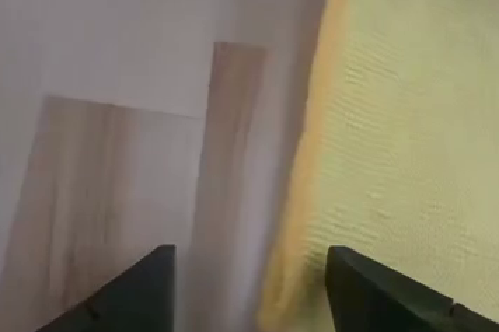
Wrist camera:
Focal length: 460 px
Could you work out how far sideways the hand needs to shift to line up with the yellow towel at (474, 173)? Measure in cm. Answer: 6.5 centimeters right or so.
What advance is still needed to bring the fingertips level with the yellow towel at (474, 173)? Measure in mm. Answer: Roughly 25 millimeters ahead of the tips.
